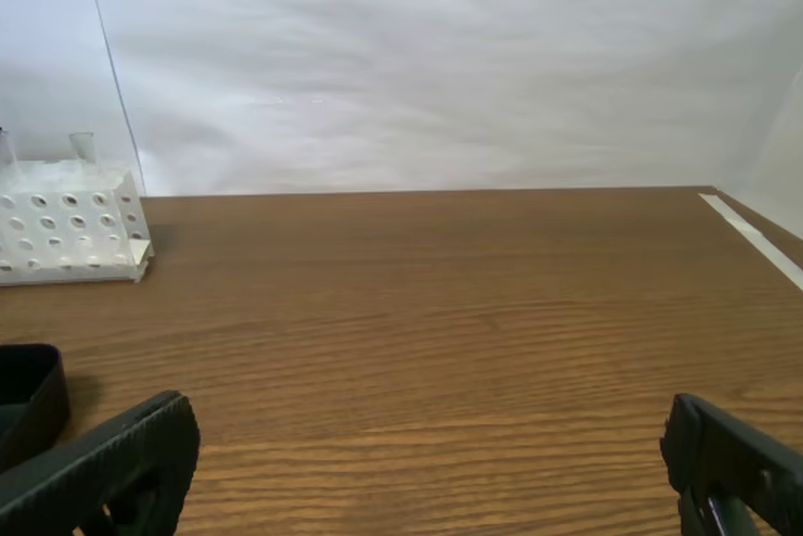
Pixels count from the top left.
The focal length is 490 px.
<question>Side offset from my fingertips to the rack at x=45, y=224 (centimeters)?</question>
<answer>left: 31.3 cm</answer>
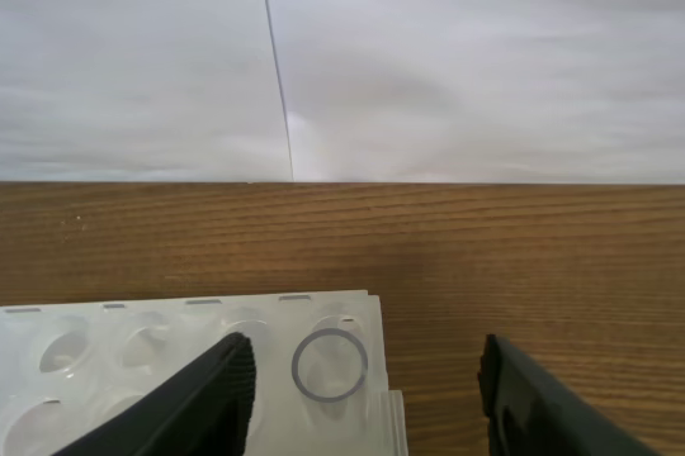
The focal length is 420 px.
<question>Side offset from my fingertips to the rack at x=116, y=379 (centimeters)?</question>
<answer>left: 8.0 cm</answer>
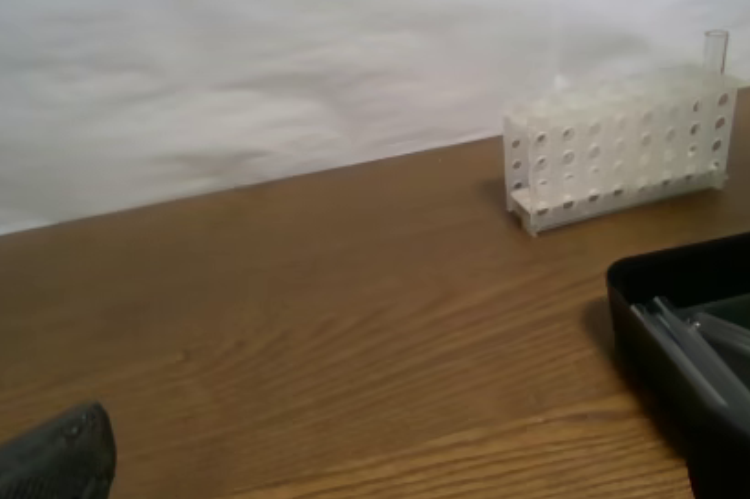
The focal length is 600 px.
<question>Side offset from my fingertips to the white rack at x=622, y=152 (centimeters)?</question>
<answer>right: 15.4 cm</answer>
